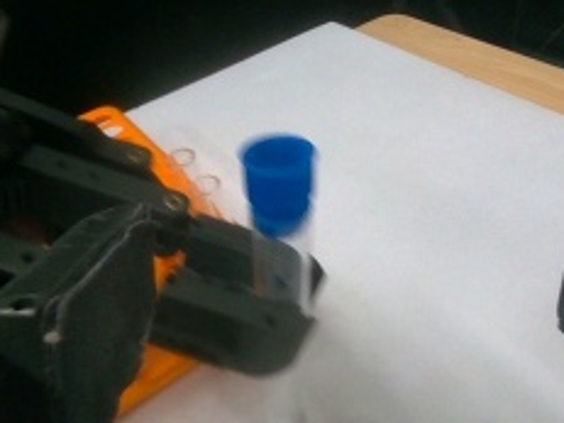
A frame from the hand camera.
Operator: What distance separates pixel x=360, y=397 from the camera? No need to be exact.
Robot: 27 centimetres
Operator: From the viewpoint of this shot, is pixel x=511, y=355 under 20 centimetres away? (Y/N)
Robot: N
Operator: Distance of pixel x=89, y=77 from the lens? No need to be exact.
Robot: 105 centimetres
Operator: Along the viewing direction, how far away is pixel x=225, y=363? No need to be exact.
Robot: 14 centimetres
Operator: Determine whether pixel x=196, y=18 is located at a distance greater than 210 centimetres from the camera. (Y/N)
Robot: N
